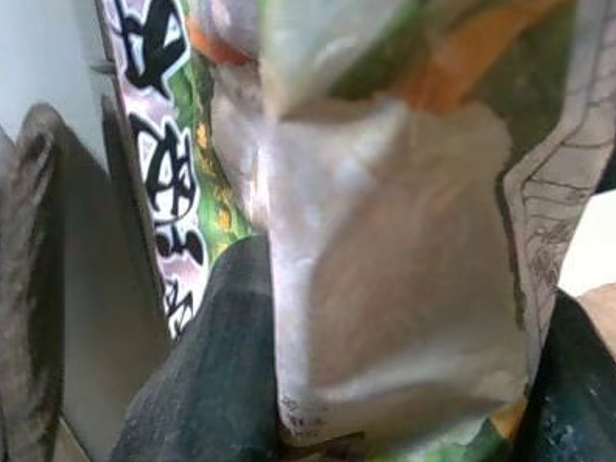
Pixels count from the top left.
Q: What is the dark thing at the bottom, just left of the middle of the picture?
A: A gripper finger
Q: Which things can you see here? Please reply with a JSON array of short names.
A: ["shiny plastic packet", "pink and green packaging with bold black lettering", "dark gripper fingers", "greyish-brown cloth-like item"]
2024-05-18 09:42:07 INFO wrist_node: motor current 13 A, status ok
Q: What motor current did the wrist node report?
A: 13 A
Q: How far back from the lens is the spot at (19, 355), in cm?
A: About 85.9 cm.
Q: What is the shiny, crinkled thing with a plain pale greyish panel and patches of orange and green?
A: It is a plastic bag or packet.
